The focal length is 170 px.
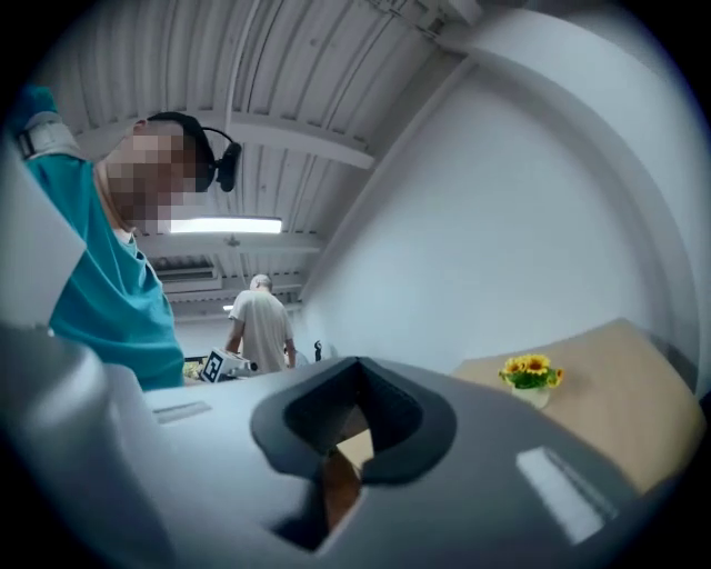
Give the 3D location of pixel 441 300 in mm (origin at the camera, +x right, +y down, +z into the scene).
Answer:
(649, 164, 1196)

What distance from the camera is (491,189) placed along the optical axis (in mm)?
787

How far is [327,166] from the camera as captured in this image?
172.2cm

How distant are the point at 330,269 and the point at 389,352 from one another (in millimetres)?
1754

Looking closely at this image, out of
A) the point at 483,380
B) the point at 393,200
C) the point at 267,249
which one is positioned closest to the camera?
the point at 483,380

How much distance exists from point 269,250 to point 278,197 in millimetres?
906

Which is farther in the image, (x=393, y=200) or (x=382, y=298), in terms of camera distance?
(x=382, y=298)

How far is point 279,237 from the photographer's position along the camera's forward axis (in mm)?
2553

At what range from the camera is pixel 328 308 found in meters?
3.172

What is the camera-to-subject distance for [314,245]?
9.278 ft

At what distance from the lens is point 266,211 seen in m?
2.093

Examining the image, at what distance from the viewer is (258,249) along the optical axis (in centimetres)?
236.9

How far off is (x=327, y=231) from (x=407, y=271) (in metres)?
1.613

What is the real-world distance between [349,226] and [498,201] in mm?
1792

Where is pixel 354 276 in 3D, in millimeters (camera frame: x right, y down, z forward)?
(-26, -42, 2254)

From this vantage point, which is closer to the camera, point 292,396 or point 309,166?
point 292,396

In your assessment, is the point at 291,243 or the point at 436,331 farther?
the point at 291,243

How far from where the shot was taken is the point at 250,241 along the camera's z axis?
2299 mm

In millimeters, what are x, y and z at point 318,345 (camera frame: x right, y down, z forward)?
(-781, 1335, 3213)

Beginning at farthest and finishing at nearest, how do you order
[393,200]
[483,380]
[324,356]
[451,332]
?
[324,356] > [393,200] > [451,332] > [483,380]

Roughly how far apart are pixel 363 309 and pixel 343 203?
55.29 inches

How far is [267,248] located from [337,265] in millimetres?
1146

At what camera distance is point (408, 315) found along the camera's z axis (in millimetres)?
1507
